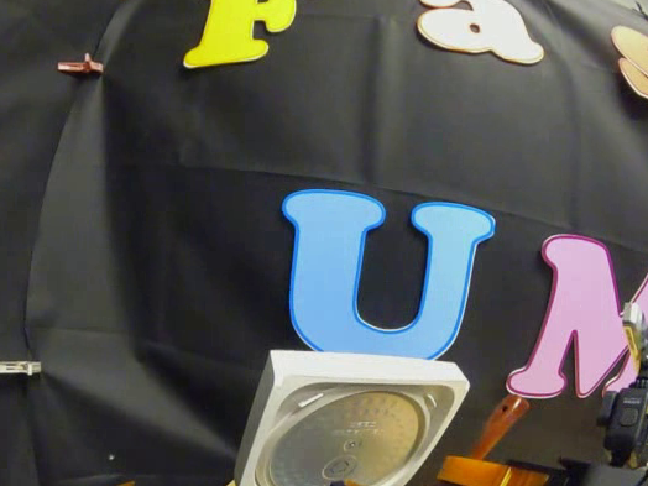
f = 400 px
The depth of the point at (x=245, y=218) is 68.1cm.
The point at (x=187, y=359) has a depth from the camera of 70.0cm.
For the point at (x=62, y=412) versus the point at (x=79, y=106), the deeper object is the point at (x=79, y=106).
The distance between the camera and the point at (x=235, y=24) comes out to 71.9cm.
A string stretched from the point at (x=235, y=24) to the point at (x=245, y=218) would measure 49.5cm.
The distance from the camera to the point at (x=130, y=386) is 68.6cm.
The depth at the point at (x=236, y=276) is 68.2cm.
